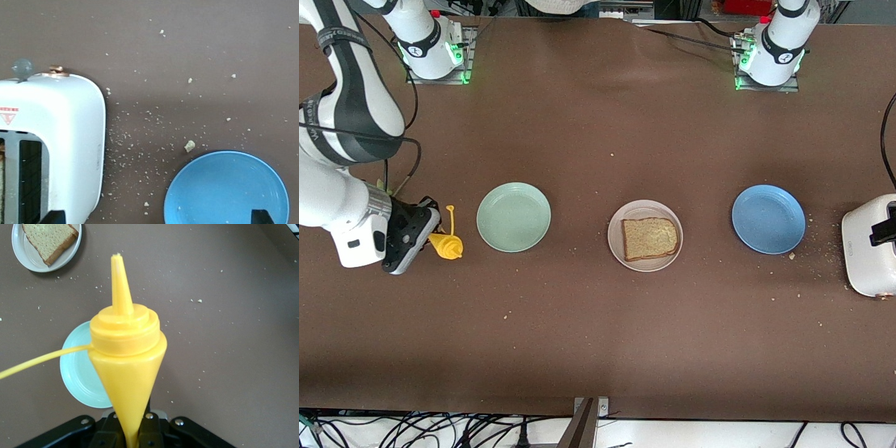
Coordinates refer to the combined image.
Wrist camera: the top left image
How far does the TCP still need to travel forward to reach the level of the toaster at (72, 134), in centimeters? Around 18.9 cm to go.
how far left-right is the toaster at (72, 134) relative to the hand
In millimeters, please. It's 111 mm left.
